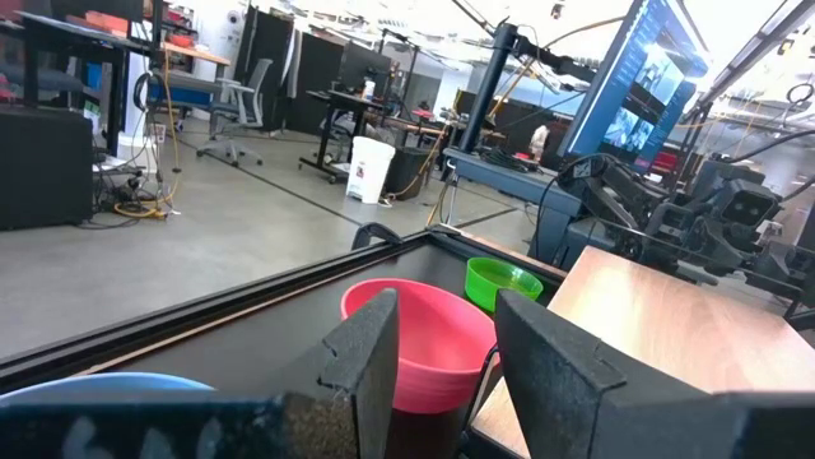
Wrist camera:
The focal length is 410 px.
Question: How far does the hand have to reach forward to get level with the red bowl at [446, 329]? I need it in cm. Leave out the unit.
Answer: 27.1

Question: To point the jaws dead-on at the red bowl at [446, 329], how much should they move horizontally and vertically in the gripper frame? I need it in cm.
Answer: right 2.5 / down 18.3

